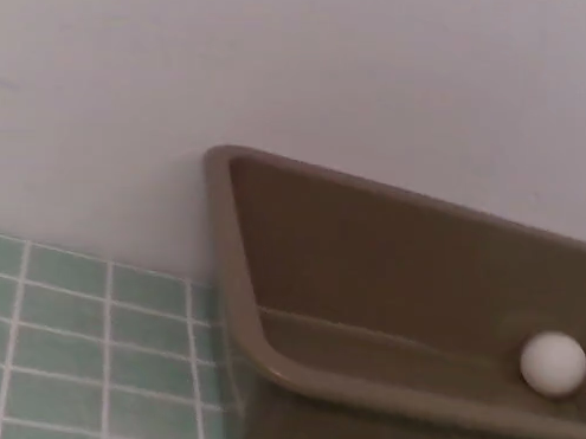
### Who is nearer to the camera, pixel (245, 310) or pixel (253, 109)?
pixel (245, 310)

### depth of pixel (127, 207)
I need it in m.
0.627 metres

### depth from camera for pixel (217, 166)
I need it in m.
0.578 metres

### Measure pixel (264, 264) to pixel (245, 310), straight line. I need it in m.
0.174 metres

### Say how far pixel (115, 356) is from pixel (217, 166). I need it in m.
0.116 metres

